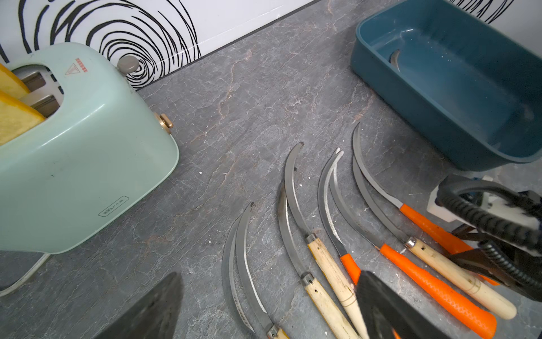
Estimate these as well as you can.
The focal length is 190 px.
In standard pixel coordinates, does the wood-handled sickle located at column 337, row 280 have a larger x-coordinate than the mint-green toaster?
A: yes B: no
Answer: A: yes
From the camera's angle, does the mint-green toaster head right if it's pushed away from the wood-handled sickle?
A: no B: yes
Answer: A: no
